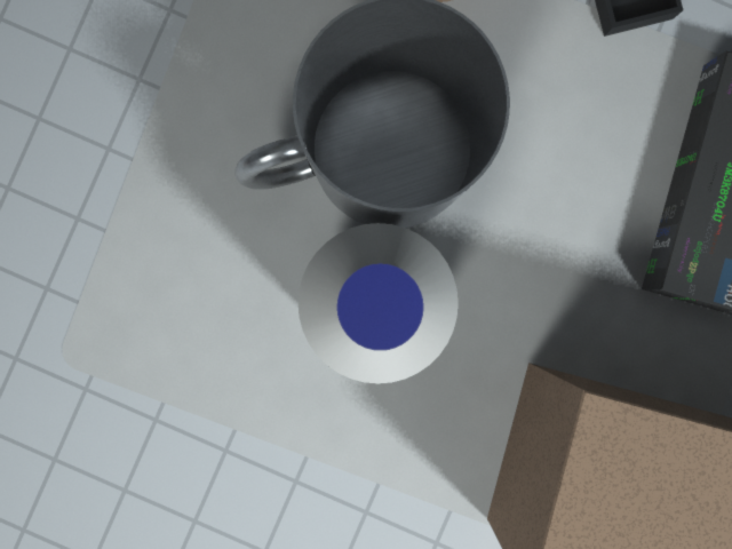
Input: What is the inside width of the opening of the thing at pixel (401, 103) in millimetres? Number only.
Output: 87
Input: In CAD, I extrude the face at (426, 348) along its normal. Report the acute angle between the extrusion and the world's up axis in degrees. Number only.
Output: 54
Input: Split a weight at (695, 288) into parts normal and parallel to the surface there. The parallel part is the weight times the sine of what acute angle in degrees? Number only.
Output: 0
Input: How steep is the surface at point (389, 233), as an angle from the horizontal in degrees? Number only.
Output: 54
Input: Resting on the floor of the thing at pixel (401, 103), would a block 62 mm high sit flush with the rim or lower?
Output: yes
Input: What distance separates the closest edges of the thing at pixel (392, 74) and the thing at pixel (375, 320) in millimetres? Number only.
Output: 5
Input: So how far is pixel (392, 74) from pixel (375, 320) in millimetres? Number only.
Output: 185
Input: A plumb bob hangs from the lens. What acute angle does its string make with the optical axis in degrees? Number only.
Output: 1
